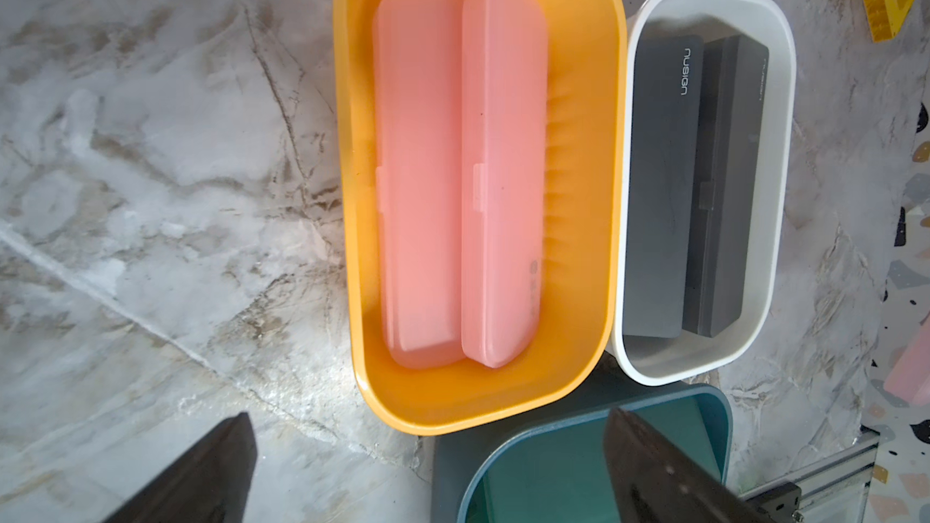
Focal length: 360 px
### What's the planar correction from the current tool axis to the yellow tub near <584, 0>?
right: 91 mm; up: 103 mm

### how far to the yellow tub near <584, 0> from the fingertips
229 mm

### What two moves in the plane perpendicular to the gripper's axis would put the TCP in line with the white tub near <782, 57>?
right: 257 mm; up: 72 mm

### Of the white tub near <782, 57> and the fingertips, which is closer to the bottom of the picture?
the fingertips

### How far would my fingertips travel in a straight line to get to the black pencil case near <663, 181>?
241 mm

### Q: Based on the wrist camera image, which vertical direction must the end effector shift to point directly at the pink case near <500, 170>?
up

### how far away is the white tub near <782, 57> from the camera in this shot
265 mm

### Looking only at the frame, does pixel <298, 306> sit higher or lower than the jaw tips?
higher

